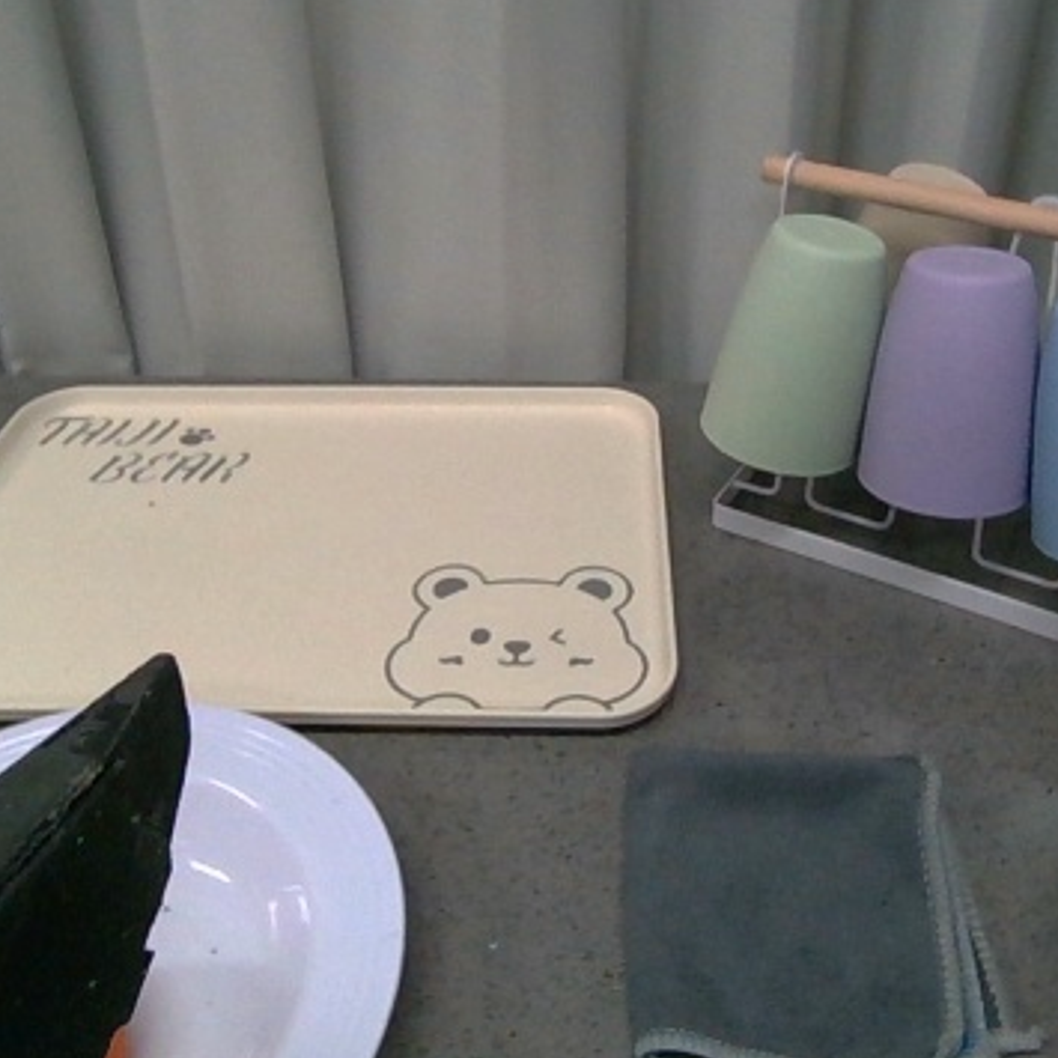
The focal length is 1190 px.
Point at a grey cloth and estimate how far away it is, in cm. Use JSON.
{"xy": [809, 949], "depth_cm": 39.7}
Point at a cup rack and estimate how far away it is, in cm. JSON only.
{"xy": [982, 567], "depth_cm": 57.3}
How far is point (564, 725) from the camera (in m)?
0.497
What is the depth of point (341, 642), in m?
0.550
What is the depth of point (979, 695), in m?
0.514
